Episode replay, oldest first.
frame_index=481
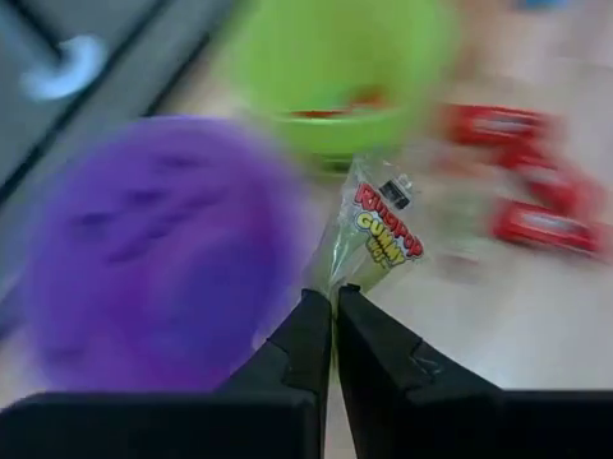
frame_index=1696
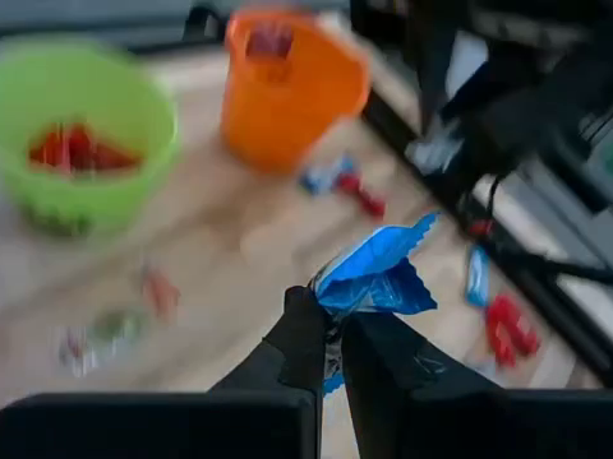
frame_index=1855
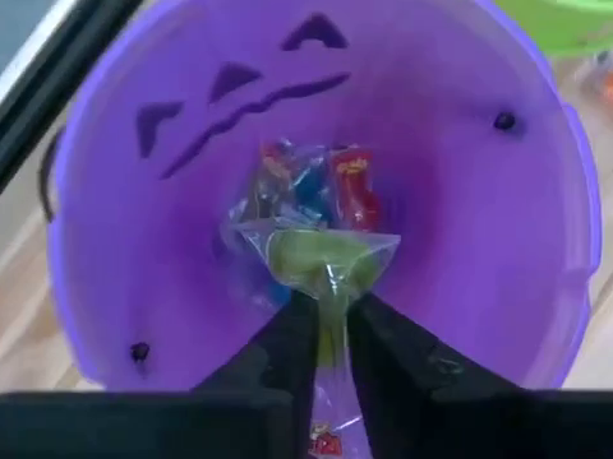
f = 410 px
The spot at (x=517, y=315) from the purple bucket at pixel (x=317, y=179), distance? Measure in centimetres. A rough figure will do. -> The distance is about 13 centimetres.
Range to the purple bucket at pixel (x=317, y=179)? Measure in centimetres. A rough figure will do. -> Depth: 25 centimetres.
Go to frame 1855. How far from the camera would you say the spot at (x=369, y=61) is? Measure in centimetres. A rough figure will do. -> The spot at (x=369, y=61) sits about 18 centimetres away.
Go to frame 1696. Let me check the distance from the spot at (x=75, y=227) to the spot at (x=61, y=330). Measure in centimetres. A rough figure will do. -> Roughly 9 centimetres in a straight line.
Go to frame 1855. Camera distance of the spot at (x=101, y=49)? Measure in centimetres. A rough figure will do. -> Somewhere near 25 centimetres.
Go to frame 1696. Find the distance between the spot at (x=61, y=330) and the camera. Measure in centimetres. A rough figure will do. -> Around 33 centimetres.
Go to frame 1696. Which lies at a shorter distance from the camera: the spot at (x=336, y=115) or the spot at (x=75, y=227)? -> That's the spot at (x=75, y=227).
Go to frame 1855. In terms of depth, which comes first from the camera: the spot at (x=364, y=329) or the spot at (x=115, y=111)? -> The spot at (x=364, y=329), by the look of it.
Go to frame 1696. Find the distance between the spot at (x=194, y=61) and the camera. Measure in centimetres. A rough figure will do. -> Estimated at 57 centimetres.
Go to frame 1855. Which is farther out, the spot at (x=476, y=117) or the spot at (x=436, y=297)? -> The spot at (x=436, y=297), I'd say.
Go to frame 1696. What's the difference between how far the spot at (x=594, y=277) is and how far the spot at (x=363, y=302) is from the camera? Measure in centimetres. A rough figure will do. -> Around 47 centimetres, I think.
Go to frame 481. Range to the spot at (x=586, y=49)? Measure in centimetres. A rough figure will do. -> It's roughly 38 centimetres from the lens.
